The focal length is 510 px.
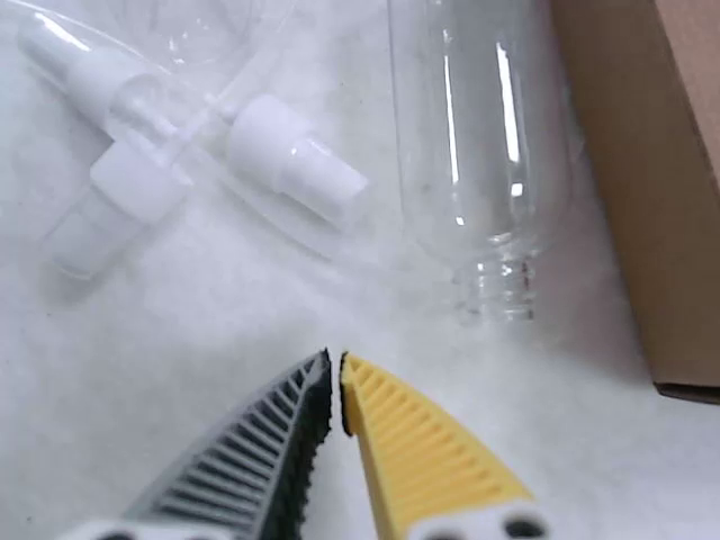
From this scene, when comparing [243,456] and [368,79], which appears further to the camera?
[368,79]

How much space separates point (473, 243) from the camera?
0.614ft

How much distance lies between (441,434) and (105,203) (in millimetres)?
142

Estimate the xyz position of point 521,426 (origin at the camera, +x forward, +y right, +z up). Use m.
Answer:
(0.178, 0.056, -0.055)

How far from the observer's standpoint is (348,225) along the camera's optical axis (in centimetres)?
18.7

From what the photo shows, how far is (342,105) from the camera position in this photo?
197 millimetres

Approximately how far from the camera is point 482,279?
186 mm

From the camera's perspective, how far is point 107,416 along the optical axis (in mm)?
184

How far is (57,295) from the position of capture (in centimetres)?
19.2

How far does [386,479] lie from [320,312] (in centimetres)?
10.2

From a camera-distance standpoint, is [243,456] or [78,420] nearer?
[243,456]

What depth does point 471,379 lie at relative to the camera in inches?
7.14

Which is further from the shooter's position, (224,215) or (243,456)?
(224,215)

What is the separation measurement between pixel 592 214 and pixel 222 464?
160mm

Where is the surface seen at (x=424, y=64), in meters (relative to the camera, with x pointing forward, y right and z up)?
(0.199, 0.025, 0.080)

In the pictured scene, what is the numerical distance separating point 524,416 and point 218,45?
181mm

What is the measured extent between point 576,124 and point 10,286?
22.4cm

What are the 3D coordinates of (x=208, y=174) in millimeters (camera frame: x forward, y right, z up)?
(196, -59, 37)

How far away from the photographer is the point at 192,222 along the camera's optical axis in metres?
0.195

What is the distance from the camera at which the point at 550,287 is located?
18.6 cm

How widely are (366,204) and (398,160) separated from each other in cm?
2.1
